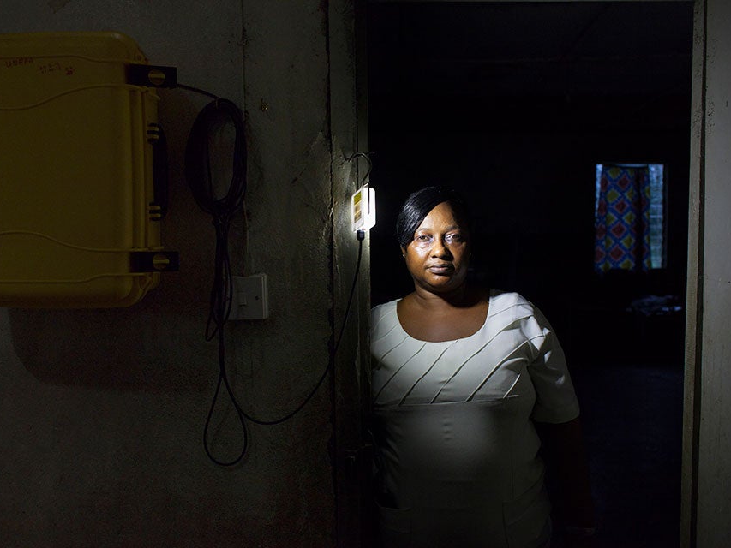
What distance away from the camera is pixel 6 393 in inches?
57.3

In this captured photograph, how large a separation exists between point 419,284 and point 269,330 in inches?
21.2

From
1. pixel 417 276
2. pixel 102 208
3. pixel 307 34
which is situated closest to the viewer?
pixel 102 208

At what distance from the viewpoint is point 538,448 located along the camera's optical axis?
1.59m

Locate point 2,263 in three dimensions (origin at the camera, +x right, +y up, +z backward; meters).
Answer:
(-0.87, 0.03, -1.20)

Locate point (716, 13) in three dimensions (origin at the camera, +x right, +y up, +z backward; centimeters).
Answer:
(96, 71, -133)

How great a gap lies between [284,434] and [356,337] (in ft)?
1.14

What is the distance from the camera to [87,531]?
145cm

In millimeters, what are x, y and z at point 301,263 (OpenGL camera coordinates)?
(-183, 31, -1414)

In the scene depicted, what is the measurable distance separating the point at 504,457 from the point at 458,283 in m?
0.55

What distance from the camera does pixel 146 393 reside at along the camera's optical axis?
144 cm

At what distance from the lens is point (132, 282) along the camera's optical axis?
121 centimetres

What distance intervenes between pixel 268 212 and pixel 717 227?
123 cm

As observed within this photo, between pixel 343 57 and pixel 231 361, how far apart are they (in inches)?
36.0

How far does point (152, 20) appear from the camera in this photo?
4.54ft

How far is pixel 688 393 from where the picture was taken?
56.6 inches

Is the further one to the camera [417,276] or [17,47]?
[417,276]

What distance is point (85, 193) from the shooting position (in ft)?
3.84

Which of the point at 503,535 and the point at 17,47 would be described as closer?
the point at 17,47

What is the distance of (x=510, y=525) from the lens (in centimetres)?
148

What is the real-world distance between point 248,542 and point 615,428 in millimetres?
3883

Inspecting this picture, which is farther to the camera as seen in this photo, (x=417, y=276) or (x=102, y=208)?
(x=417, y=276)

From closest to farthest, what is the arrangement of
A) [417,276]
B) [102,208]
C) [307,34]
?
[102,208]
[307,34]
[417,276]
